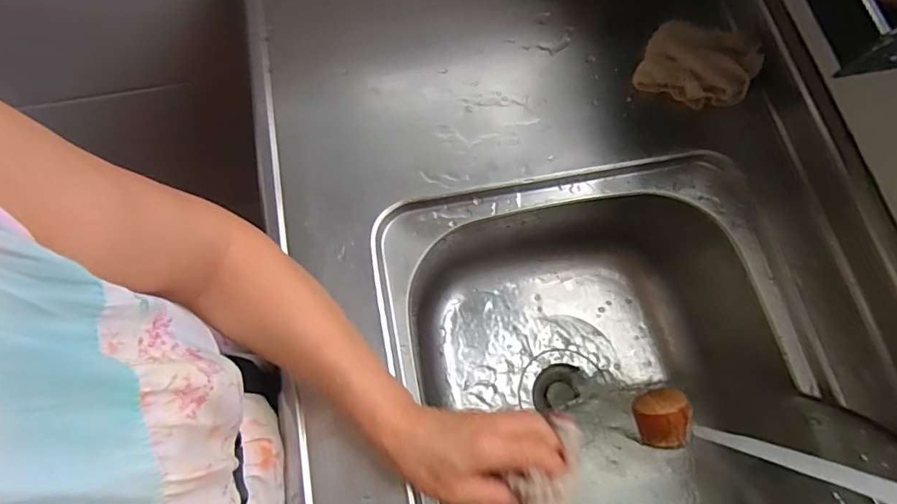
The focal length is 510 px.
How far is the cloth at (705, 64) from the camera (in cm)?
57.7
